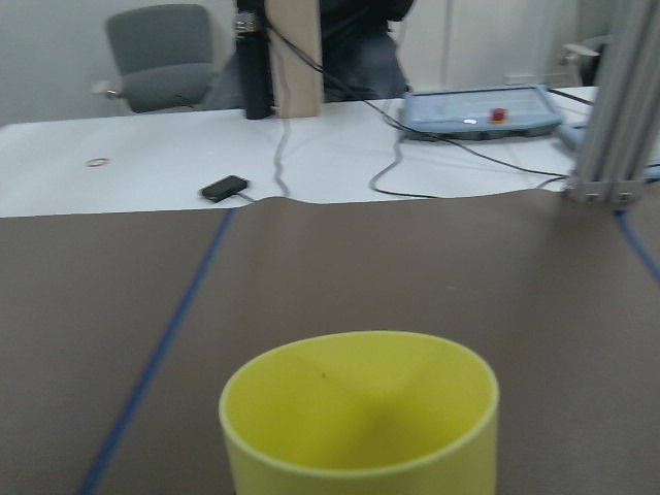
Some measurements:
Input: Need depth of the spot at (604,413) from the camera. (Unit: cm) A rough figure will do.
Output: 29
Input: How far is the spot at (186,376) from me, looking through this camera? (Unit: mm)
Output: 340
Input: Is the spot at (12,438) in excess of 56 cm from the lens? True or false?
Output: false
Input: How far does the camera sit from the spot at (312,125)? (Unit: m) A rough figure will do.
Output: 0.91
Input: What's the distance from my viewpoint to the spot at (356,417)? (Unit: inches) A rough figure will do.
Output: 6
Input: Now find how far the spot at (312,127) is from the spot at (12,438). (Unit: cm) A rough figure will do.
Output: 72
